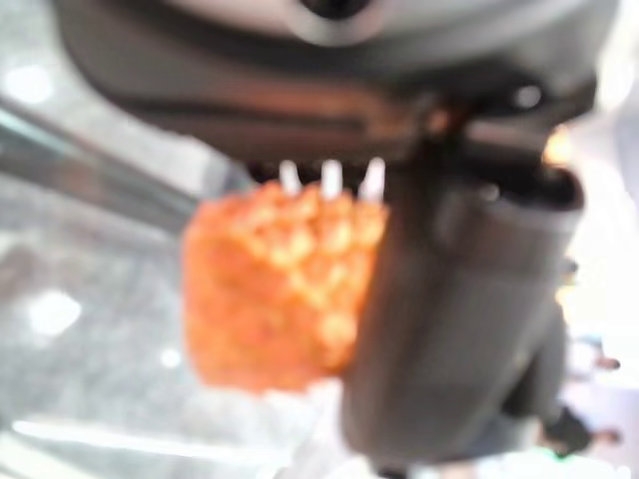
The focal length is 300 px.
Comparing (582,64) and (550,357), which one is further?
(550,357)

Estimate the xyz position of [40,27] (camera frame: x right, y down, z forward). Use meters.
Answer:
(-0.189, -0.144, 0.188)

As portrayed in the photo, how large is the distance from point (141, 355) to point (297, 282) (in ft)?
0.68

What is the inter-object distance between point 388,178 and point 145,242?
0.798ft

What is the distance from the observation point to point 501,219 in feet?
0.15

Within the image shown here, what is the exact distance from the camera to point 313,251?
107mm

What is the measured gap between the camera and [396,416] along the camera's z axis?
3.01 inches

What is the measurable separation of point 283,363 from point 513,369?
7.2 cm

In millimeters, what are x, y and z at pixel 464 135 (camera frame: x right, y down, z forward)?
(23, -20, 52)

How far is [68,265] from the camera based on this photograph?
0.20 m

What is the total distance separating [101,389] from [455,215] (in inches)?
10.61

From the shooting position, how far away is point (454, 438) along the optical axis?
0.08 m

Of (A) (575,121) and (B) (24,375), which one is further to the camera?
(B) (24,375)

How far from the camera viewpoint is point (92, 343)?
0.693 ft

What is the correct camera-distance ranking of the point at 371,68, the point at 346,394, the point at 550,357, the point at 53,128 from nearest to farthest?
the point at 371,68 < the point at 346,394 < the point at 550,357 < the point at 53,128

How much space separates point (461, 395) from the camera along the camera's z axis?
68 mm

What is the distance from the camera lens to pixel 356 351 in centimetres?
8.1

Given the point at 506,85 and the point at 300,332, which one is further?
the point at 300,332

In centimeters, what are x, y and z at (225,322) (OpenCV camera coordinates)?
(-3.9, 2.6, 10.9)

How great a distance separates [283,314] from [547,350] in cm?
12.7

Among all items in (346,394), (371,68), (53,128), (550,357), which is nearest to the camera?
(371,68)

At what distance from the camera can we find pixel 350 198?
4.70 inches

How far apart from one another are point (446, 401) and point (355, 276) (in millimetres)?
49
